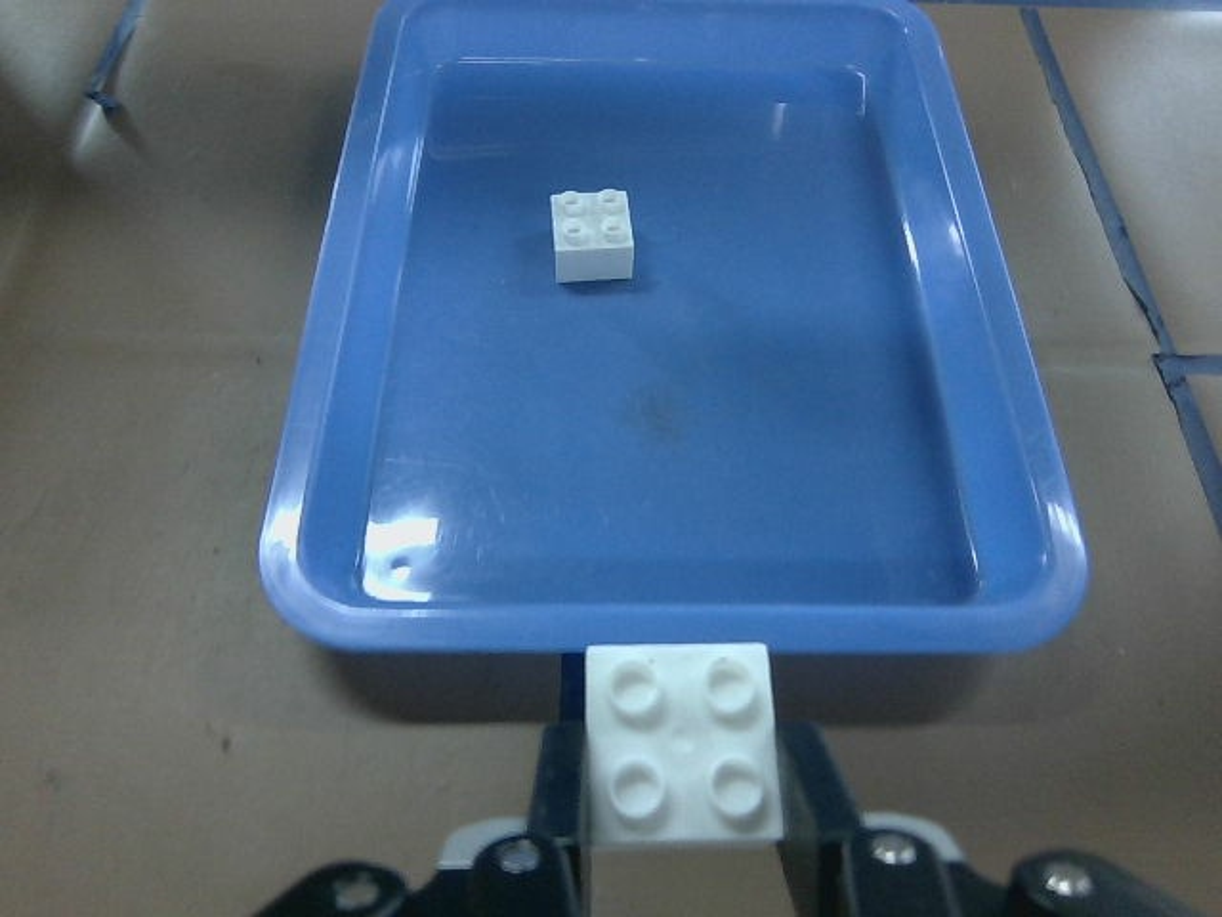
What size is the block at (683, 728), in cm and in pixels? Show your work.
Real size ≈ 3.1 cm
Edges: (681, 644), (686, 843)
Size in the image = sqrt((686 - 681)^2 + (843 - 644)^2) = 199 px
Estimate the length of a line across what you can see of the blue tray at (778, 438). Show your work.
Real size ≈ 26.4 cm
Edges: (306, 326), (1020, 326)
Size in the image = 1020 - 306 = 714 px
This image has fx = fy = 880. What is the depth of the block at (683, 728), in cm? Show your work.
Distance = focal length * real size / size in the image = 880 * 3.1 / 199 = 13.7 cm
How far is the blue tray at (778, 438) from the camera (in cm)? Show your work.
Distance = focal length * real size / size in the image = 880 * 26.4 / 714 = 32.5 cm
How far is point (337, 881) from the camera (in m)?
0.105
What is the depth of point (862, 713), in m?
0.287
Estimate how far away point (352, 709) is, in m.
0.284
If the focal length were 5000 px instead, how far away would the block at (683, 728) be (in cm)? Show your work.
Distance = focal length * real size / size in the image = 5000 * 3.1 / 199 = 77.9 cm
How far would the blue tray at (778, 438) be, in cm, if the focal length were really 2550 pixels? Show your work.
Distance = focal length * real size / size in the image = 2550 * 26.4 / 714 = 94.3 cm
